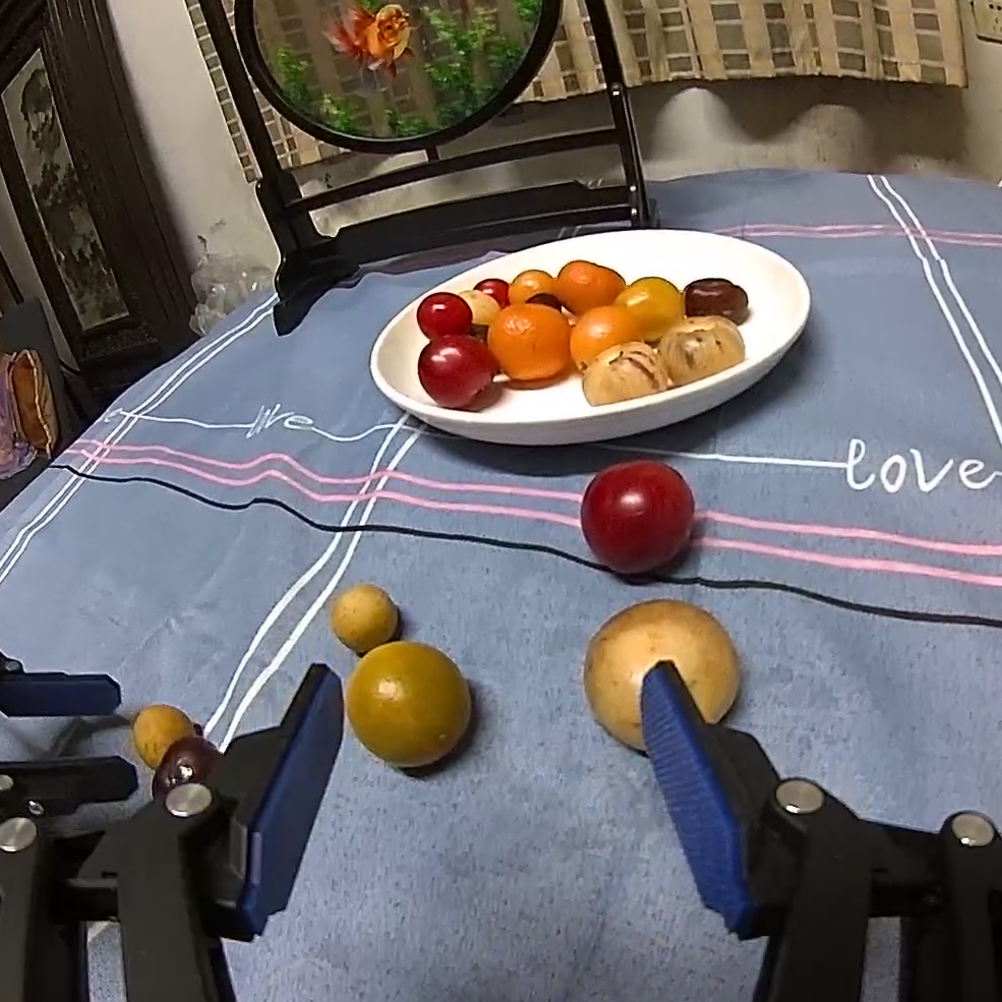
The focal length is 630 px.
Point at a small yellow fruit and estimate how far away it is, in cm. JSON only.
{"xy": [364, 617], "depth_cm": 22.4}
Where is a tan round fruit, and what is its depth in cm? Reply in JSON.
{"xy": [642, 636], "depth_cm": 17.1}
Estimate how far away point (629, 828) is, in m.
0.16
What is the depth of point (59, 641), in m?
0.29
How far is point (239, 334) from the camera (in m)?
0.57
